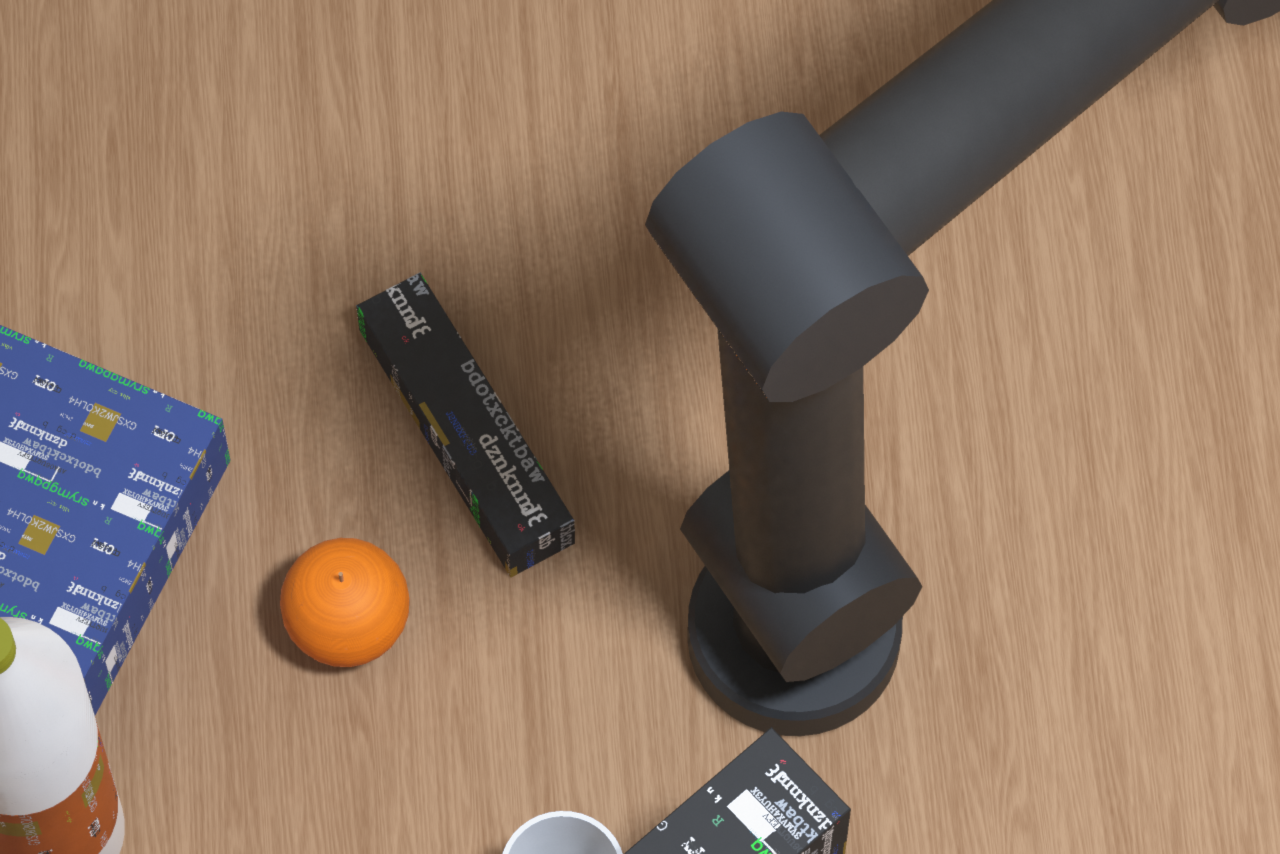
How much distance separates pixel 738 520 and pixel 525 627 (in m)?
0.26

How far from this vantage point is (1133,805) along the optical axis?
9.170ft

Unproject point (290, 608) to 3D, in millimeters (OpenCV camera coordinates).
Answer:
(-206, 107, 2785)

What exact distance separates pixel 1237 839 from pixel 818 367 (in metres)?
0.61

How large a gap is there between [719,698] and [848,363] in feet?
1.67

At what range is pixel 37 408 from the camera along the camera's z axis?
2.83m

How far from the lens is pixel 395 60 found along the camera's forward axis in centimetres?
299.3

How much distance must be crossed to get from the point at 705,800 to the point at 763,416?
252 mm

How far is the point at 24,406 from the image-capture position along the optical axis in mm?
2825

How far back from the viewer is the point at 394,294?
2.88 m

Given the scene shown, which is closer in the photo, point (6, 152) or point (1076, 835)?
point (1076, 835)

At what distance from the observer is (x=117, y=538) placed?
2.79 m

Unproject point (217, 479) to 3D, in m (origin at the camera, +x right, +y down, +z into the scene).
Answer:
(-0.256, 0.032, 2.869)

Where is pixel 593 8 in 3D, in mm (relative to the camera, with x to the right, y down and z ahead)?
(-30, -266, 3008)

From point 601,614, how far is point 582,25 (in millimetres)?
401

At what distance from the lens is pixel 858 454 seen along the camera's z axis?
2.53 meters

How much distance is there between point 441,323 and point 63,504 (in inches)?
10.14

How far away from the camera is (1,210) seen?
2950 millimetres

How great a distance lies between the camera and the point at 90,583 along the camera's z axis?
278.0 cm
